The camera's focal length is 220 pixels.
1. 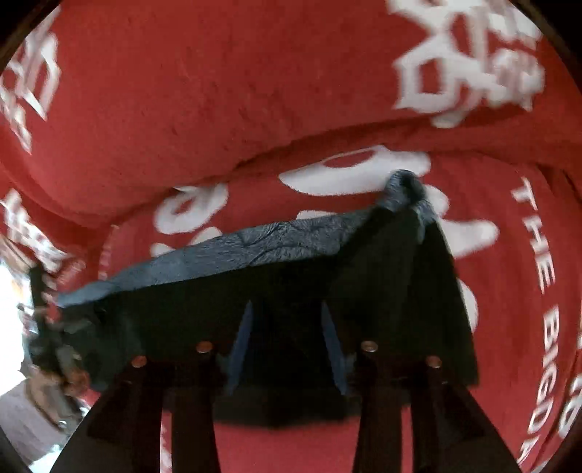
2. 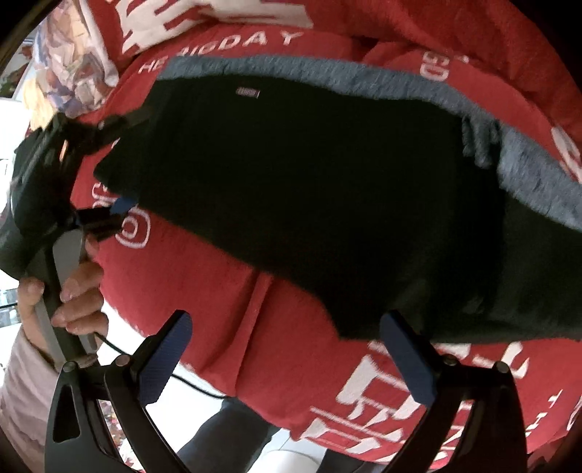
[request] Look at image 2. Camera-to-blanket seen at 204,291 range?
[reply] about 0.205 meters
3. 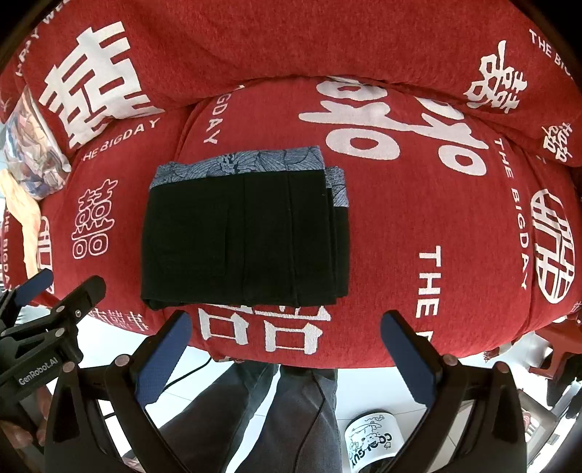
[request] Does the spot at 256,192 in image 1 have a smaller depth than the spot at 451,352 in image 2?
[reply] no
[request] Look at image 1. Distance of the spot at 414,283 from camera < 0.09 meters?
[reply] no
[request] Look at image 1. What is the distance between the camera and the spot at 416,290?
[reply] about 0.130 meters
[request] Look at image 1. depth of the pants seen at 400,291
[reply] about 0.130 meters
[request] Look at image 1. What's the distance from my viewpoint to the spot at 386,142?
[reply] about 0.170 meters
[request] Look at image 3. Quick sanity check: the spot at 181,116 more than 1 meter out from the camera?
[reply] no
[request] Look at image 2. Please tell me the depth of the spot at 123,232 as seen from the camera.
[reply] about 0.226 meters
